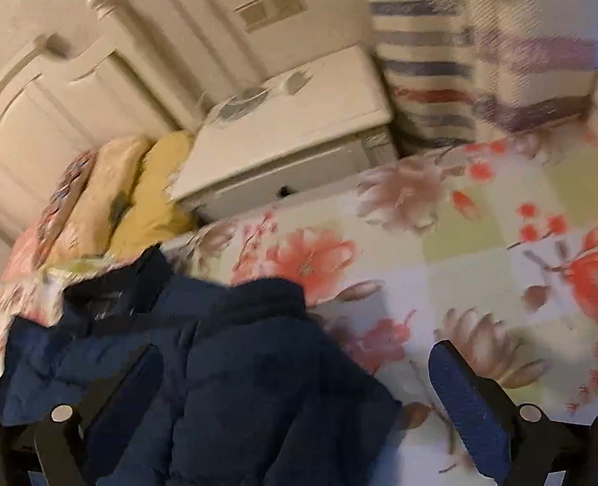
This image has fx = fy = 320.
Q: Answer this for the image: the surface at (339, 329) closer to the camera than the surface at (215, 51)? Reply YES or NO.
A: YES
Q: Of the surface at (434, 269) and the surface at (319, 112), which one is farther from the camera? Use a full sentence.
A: Of the two, the surface at (319, 112) and the surface at (434, 269), the farther is the surface at (319, 112).
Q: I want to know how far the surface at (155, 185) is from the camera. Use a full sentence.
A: The camera sees the surface at (155, 185) at a depth of 0.808 m.
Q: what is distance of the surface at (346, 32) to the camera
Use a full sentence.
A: In camera coordinates, the surface at (346, 32) has a depth of 0.724 m.
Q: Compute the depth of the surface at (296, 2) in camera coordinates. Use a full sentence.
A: The camera depth at the surface at (296, 2) is 0.664 m.
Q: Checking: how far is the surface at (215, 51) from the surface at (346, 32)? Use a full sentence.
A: Measured in 3D, the distance from the surface at (215, 51) to the surface at (346, 32) is 0.365 m.
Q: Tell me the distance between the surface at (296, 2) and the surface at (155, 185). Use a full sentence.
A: The surface at (155, 185) lies at a distance from the surface at (296, 2) of about 0.623 m.
